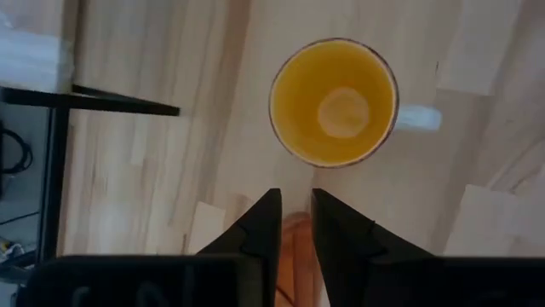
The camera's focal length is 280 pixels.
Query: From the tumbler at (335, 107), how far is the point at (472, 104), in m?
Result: 0.126 meters
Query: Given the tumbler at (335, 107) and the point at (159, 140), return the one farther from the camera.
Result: The point at (159, 140)
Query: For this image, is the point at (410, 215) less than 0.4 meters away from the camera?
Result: Yes
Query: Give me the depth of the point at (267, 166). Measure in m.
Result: 0.311 meters
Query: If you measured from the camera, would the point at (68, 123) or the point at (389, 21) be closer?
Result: The point at (389, 21)
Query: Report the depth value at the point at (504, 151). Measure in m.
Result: 0.236 meters
